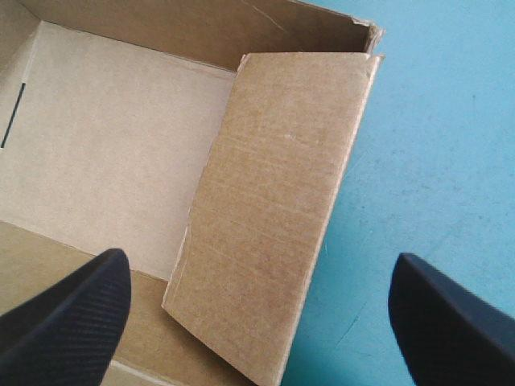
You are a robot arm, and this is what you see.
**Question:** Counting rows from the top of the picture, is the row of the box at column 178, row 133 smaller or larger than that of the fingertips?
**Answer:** smaller

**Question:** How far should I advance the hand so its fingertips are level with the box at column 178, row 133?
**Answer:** 210 millimeters

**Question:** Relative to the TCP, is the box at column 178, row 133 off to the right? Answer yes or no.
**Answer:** no

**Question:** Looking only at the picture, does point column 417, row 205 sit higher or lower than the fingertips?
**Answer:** higher

